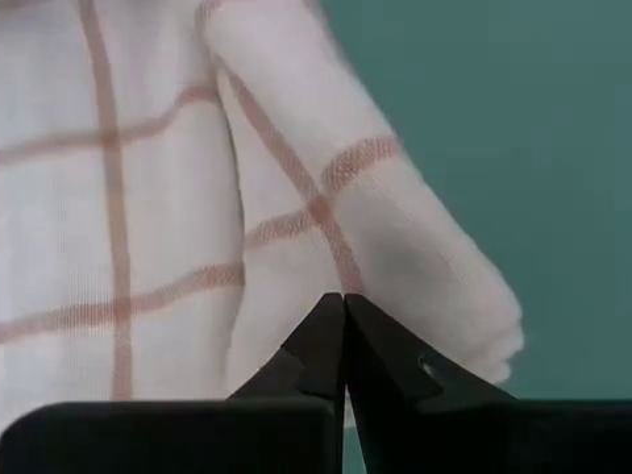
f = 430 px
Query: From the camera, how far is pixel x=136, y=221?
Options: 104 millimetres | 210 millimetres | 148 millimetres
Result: 148 millimetres
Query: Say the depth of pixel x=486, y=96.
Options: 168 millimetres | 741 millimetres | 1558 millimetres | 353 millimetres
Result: 168 millimetres
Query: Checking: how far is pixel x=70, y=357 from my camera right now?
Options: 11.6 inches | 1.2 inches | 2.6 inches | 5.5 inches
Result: 5.5 inches
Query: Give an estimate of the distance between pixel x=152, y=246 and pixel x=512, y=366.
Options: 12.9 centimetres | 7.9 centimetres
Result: 12.9 centimetres
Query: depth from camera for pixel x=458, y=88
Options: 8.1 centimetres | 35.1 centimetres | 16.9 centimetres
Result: 16.9 centimetres
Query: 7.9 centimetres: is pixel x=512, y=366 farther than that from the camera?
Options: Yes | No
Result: Yes
